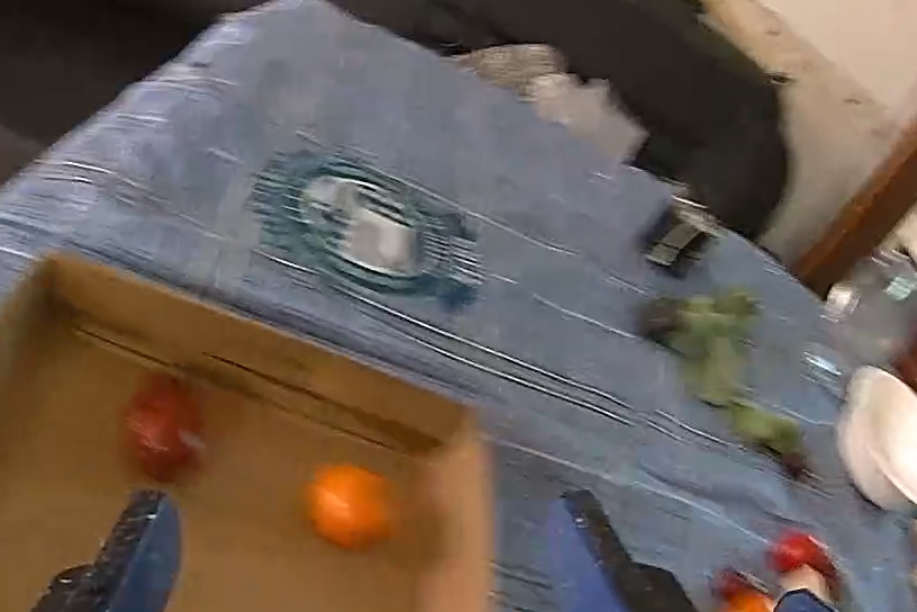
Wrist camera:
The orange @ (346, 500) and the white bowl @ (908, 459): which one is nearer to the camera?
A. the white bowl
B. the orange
B
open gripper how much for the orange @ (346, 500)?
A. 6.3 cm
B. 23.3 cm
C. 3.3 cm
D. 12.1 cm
C
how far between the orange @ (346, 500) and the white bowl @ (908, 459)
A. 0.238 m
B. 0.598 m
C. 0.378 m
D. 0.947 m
B
